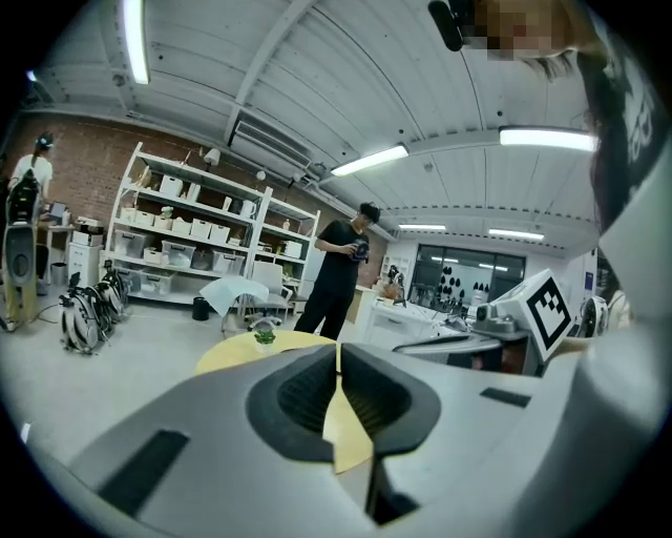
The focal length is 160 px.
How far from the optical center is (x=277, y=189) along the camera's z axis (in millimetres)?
2801

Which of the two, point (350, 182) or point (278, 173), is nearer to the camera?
point (278, 173)

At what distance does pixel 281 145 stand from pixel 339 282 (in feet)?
7.332

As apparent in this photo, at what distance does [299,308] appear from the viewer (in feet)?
9.188

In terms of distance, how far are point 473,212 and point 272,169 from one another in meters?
4.026

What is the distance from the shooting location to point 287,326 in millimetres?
2252

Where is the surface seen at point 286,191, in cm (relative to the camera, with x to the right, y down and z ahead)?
(-101.7, -153.6, 292.2)

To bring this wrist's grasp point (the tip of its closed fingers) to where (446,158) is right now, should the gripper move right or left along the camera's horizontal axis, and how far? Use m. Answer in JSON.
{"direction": "right", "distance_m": 1.523}

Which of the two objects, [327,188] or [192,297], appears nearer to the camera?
[192,297]

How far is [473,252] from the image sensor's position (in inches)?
154.16

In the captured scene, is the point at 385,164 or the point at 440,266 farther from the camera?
the point at 440,266

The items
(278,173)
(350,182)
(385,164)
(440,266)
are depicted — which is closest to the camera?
(385,164)

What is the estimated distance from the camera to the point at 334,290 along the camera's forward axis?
4.600 feet

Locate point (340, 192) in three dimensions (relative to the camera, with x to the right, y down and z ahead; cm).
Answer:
(9.9, -189.1, 374.7)

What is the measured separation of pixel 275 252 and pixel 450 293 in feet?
16.544

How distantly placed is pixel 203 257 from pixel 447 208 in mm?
4513

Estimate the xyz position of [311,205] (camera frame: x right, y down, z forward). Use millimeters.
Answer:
(-562, -1386, 3336)

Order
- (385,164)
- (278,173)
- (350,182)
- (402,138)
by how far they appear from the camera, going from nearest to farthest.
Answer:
(402,138) < (385,164) < (278,173) < (350,182)

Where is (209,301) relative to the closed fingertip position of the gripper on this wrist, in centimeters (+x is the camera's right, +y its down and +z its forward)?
(-121.2, 26.0, 113.6)

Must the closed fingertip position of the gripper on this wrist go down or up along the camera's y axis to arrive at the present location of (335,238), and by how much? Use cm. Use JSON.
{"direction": "up", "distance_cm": 33.4}

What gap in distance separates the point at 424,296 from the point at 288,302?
177.33 inches

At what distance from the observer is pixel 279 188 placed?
281.9 centimetres

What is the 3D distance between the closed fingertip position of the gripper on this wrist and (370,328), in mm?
1538

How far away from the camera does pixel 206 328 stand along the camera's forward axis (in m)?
1.517

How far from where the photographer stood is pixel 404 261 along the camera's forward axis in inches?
203.65

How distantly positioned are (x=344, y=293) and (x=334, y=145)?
2230 millimetres

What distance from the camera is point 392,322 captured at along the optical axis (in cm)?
173.3
